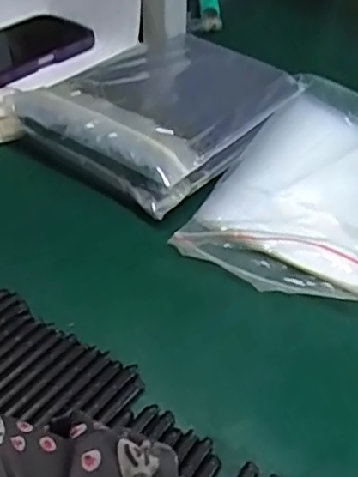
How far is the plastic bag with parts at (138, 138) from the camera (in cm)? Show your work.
Edge pixels: (13, 107), (300, 87)
Physical span ≈ 22.7 cm
Span in pixels = √((300 − 13)² + (107 − 87)²) = 288 px
Focal length ≈ 630 px
Depth = focal length × physical span / span in pixels = 630 × 22.7 / 288 = 49.7 cm
